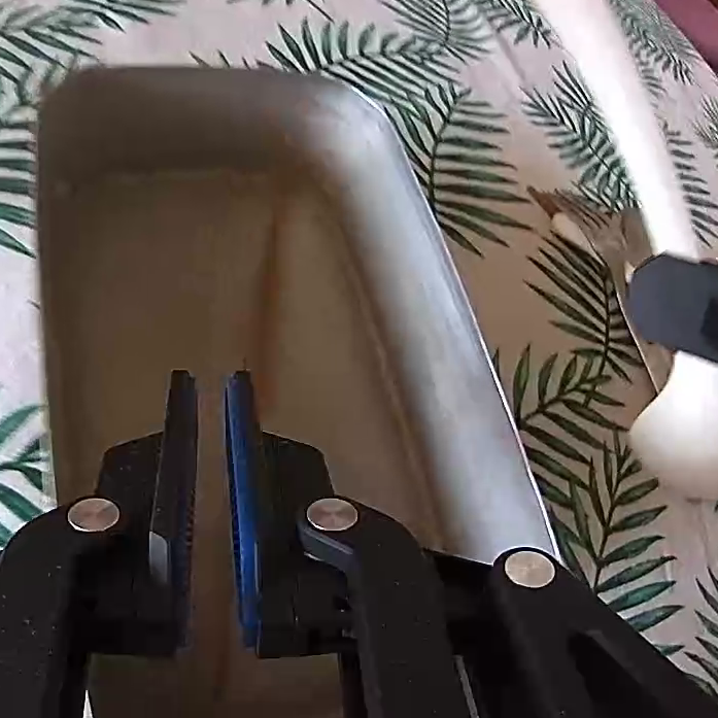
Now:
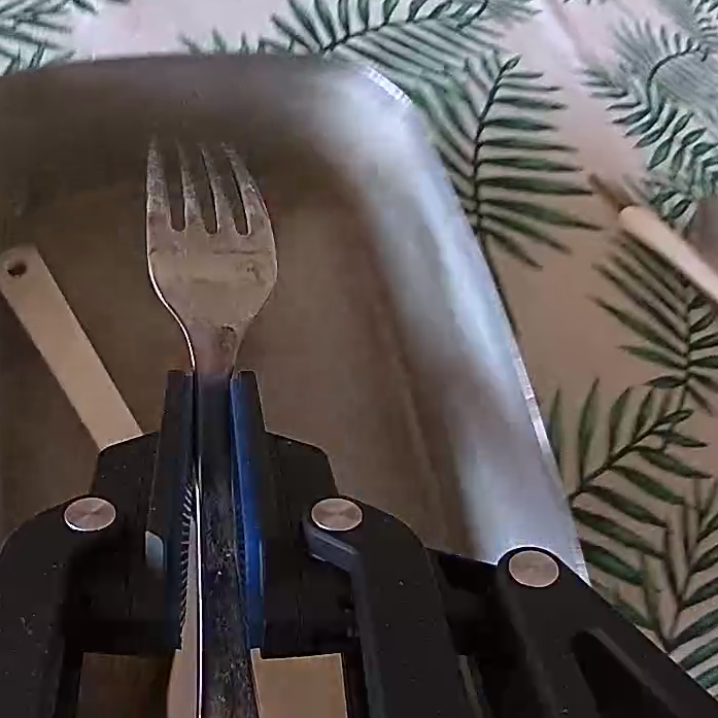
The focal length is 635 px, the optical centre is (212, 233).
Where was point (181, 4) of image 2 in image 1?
[192, 27]
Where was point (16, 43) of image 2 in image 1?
[54, 49]
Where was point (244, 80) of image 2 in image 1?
[259, 92]
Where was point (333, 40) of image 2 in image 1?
[318, 66]
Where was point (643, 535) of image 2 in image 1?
[571, 469]
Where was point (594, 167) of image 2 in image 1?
[532, 181]
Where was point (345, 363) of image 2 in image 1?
[330, 315]
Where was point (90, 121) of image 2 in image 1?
[140, 114]
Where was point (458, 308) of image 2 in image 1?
[421, 266]
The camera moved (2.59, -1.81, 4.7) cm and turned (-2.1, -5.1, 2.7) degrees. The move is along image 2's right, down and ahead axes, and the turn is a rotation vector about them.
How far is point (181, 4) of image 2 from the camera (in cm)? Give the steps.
Same point in image 1: (192, 27)
Lens distortion: too large to triangulate
Estimated depth ≈ 26.4 cm
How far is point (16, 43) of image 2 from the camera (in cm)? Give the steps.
Same point in image 1: (54, 49)
Lens distortion: too large to triangulate
Estimated depth ≈ 24.2 cm
